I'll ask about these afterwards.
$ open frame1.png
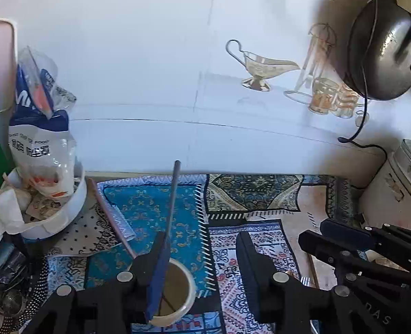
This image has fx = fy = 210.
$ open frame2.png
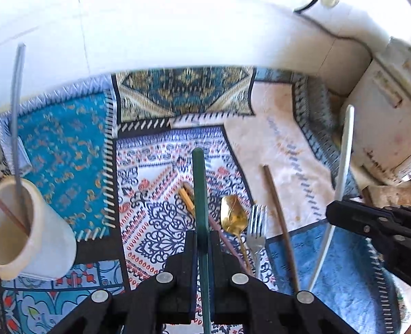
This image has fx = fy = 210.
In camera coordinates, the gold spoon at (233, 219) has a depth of 24.1 centimetres.
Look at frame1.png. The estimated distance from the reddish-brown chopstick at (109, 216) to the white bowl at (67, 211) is 8.7 centimetres.
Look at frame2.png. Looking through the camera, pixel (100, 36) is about 23.5 centimetres away.
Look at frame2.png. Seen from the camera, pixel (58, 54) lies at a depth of 22.7 centimetres.
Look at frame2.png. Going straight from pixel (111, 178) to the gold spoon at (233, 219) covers 16.3 centimetres.
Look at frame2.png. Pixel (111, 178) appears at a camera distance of 25.5 centimetres.
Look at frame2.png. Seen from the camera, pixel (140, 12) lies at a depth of 22.4 centimetres.
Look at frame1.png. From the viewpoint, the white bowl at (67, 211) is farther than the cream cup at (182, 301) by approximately 4.5 centimetres.
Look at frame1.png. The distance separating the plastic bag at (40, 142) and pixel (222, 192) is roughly 37.6 centimetres.
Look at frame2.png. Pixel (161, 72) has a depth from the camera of 30.4 centimetres.
